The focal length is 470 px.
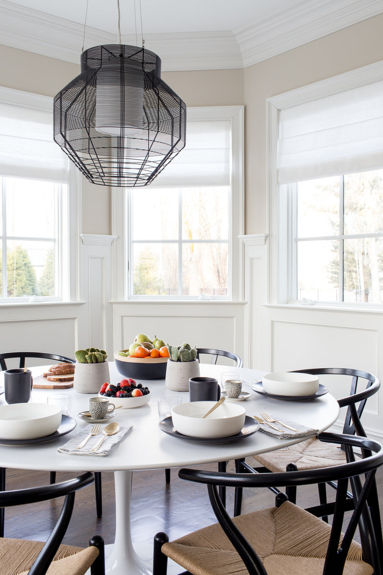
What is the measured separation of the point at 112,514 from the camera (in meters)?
2.29

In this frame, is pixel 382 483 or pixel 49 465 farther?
pixel 382 483

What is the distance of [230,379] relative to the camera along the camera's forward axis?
1.77 m

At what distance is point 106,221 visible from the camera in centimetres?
395

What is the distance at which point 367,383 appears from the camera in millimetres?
3059

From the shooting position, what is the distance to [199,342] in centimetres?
387

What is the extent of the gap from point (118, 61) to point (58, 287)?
2.41 meters

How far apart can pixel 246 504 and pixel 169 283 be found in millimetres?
2025

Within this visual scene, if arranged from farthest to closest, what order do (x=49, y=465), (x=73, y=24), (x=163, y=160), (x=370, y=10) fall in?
(x=73, y=24) → (x=370, y=10) → (x=163, y=160) → (x=49, y=465)

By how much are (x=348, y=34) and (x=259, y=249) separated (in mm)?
1595

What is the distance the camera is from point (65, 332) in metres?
3.73

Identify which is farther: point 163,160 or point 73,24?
point 73,24

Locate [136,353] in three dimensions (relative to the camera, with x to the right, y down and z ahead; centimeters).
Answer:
(-23, 28, 200)

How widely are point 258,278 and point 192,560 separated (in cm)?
271

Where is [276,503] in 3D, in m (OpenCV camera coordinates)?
(0.27, 0.68, 1.48)

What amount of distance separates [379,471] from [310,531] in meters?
1.76

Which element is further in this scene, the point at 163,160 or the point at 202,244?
the point at 202,244

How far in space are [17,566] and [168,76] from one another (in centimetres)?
361

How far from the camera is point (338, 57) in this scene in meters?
3.20

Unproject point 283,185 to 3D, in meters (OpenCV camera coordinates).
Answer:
(0.71, -0.80, 3.64)

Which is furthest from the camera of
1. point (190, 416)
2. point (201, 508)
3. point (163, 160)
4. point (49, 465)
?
point (201, 508)

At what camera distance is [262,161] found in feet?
12.1

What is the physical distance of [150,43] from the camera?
3760mm
